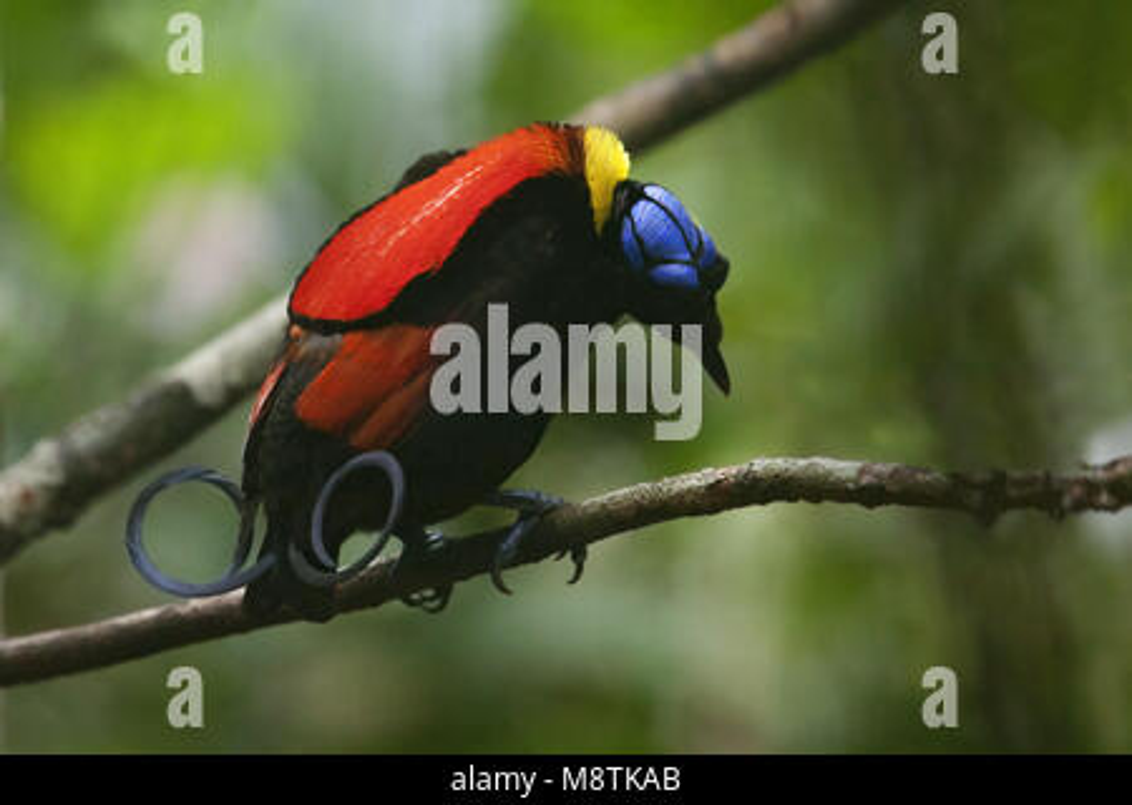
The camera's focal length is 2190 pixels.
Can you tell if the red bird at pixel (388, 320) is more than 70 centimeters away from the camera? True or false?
False.
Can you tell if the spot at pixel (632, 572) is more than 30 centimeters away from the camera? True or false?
True.
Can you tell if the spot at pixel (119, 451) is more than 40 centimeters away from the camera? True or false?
True.
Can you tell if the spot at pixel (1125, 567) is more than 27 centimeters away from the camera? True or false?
True.
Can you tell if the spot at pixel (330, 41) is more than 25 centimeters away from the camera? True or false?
True.
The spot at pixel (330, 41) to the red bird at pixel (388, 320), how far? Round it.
18 centimeters.
